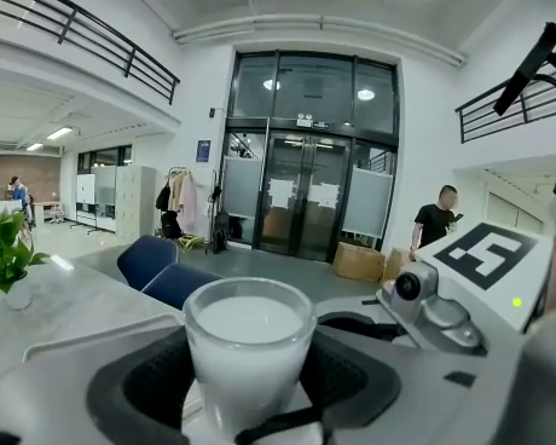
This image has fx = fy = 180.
In camera coordinates, pixel column 332, row 96 has a depth of 3.49 m.
Pixel column 213, row 74 appears at a camera distance of 3.29 m.
Looking through the camera, pixel column 84, row 202 is about 3.48 m away.
Pixel column 353, row 94 sits 3.45 m from the camera.
The range from the camera to pixel column 372, row 236 is 3.70 m.
